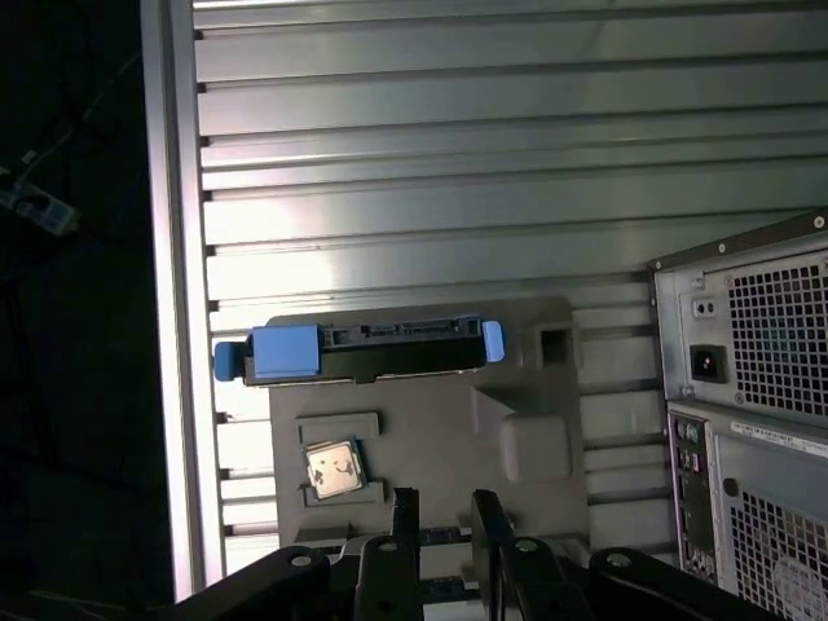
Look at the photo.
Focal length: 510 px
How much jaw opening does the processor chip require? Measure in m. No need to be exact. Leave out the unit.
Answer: 0.03
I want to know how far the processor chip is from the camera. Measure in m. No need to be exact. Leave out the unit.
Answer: 0.34
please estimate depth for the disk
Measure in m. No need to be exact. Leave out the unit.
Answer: 0.21
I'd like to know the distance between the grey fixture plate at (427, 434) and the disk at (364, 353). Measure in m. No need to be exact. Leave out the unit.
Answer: 0.16
